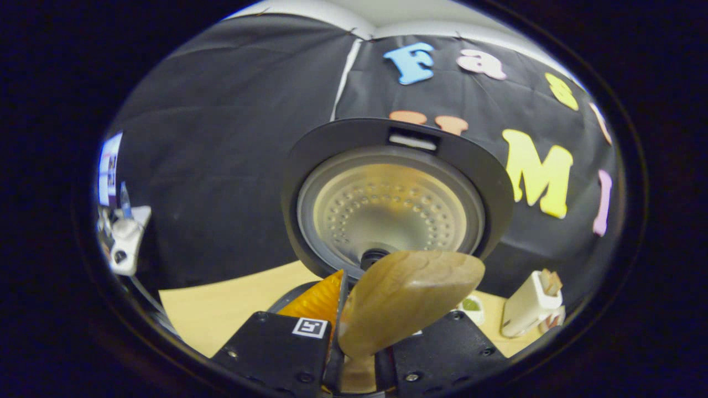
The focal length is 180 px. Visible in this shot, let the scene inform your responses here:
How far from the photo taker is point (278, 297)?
429 millimetres

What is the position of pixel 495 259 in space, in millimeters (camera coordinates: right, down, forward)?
(517, 238, 479)

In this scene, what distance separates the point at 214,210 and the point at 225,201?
0.266ft

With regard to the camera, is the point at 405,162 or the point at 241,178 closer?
the point at 405,162

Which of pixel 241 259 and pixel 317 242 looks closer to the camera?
pixel 317 242

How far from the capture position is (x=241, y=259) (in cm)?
78.8

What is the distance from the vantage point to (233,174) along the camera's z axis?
0.720 metres

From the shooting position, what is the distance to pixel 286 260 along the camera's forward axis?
771 millimetres

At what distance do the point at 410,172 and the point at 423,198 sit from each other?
1.16 inches

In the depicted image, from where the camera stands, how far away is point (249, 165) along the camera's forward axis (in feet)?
2.305

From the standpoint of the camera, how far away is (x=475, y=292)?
1.351 feet

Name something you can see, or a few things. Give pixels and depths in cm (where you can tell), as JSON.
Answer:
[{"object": "rice cooker", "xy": [387, 182], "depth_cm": 13.8}, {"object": "wooden spoon", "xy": [406, 295]}]

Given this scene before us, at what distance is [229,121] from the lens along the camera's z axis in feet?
2.042

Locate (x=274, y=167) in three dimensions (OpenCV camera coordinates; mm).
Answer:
(-355, -176, 692)

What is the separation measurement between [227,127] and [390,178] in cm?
92.4

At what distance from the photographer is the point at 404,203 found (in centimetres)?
14.7

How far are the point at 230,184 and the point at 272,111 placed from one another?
17.90 inches
